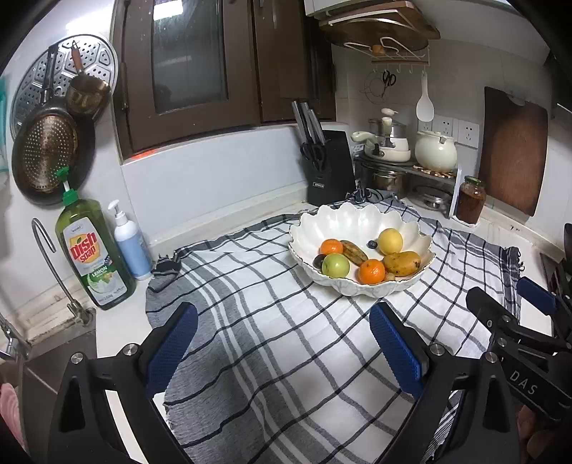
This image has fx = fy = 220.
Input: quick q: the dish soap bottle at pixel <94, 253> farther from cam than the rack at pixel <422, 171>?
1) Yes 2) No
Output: 2)
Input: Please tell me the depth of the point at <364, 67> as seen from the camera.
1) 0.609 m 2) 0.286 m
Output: 1)
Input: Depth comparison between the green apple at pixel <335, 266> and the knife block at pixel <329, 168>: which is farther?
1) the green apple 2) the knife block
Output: 2)
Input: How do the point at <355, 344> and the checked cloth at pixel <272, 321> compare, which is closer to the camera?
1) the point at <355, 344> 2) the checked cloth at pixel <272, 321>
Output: 1)
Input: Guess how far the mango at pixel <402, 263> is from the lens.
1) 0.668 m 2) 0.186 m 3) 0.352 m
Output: 3)
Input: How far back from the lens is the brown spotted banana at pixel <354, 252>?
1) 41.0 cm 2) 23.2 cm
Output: 1)
